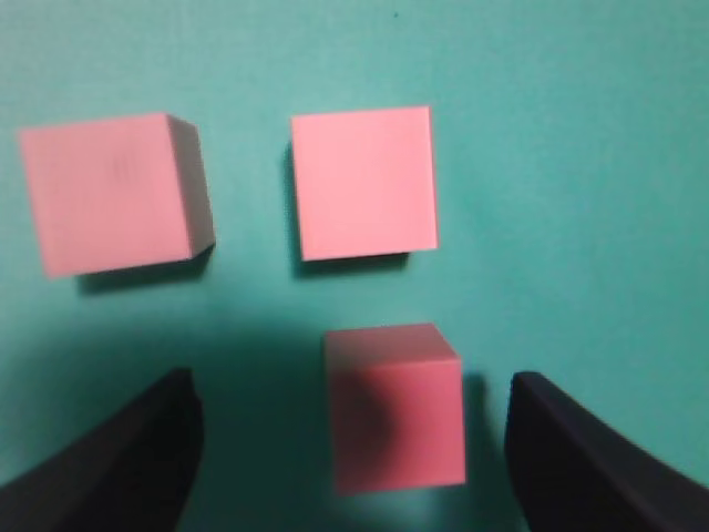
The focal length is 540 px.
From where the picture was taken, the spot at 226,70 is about 5.6 inches away.
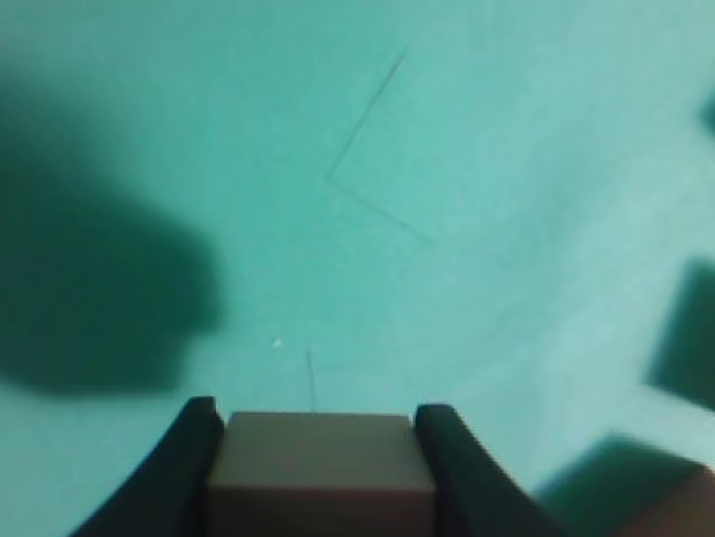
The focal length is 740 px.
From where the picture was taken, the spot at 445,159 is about 6.1 inches away.
